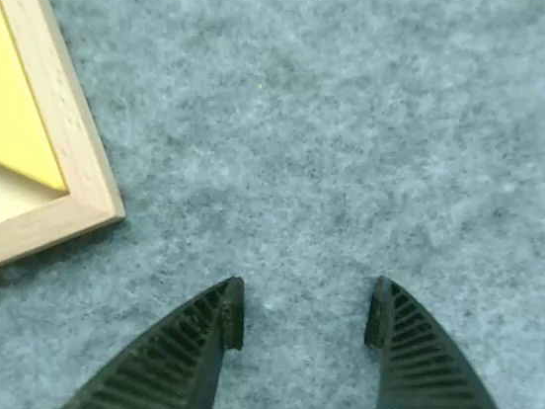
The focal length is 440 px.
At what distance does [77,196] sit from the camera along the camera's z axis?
116 millimetres

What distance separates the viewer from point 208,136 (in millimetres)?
123

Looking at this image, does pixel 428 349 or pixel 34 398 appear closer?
pixel 428 349

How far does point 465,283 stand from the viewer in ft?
0.40

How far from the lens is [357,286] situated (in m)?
0.12

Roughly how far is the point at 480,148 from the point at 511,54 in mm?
27

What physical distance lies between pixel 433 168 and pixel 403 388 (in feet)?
0.20

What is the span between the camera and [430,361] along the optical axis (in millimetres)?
89

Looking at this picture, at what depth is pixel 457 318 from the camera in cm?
12.1

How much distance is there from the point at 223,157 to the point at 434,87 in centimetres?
6.1

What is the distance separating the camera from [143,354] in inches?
3.46

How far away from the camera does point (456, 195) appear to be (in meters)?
0.12

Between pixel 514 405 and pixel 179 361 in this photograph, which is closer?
pixel 179 361

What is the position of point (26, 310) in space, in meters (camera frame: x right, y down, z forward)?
(-0.069, 0.030, 0.124)

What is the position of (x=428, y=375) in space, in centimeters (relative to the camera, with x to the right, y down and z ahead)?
(3.0, 3.3, 8.5)

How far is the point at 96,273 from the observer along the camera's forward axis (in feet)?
0.41

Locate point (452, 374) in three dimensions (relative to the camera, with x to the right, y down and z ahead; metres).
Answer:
(0.035, 0.033, 0.085)

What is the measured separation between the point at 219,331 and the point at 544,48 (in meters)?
0.11

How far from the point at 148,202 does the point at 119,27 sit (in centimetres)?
4.9

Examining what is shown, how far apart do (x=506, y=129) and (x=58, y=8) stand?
5.00 inches

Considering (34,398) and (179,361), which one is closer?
(179,361)
